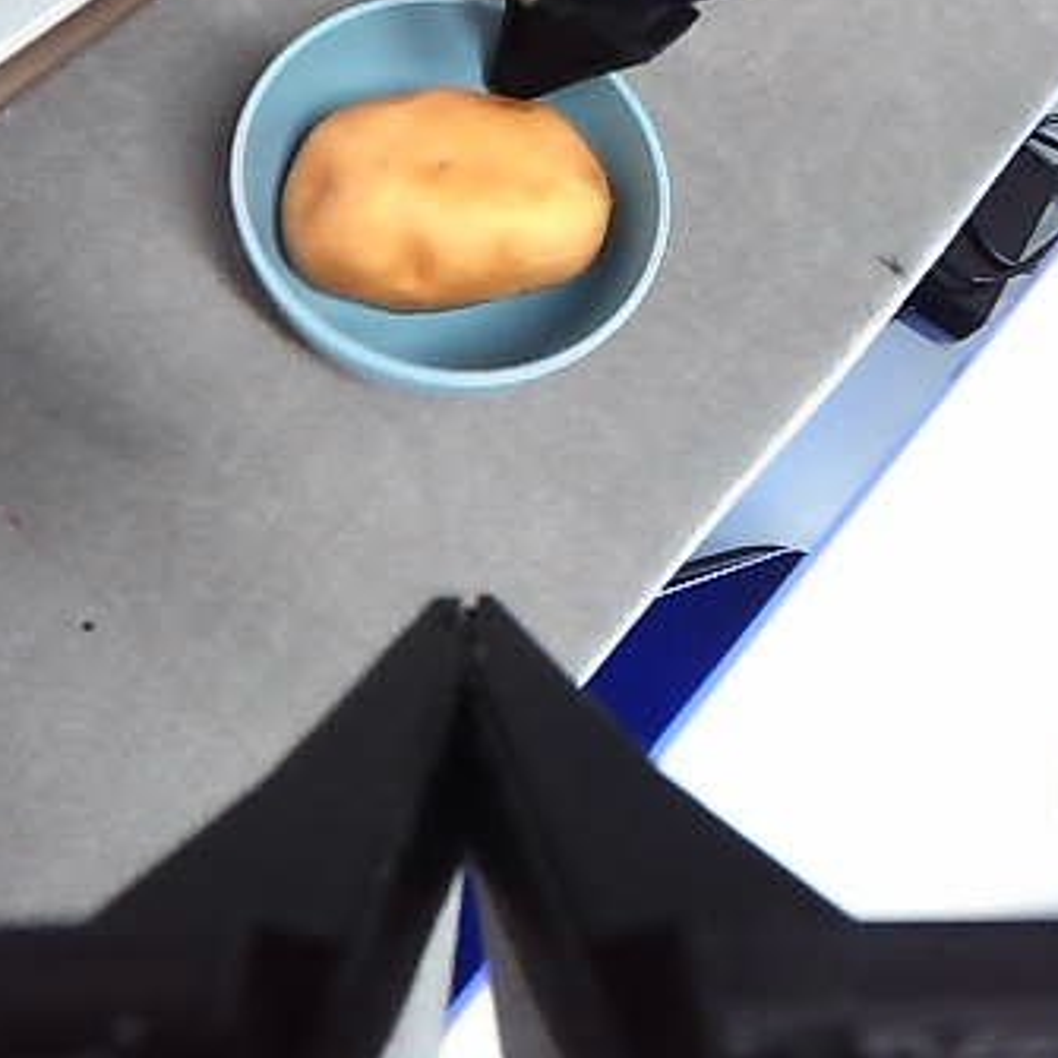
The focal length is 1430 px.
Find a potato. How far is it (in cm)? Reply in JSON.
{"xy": [427, 197], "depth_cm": 38.9}
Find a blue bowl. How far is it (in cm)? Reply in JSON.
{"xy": [393, 45], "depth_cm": 42.1}
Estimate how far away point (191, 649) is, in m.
0.40
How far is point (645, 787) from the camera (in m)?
0.09
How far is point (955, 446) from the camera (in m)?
0.44
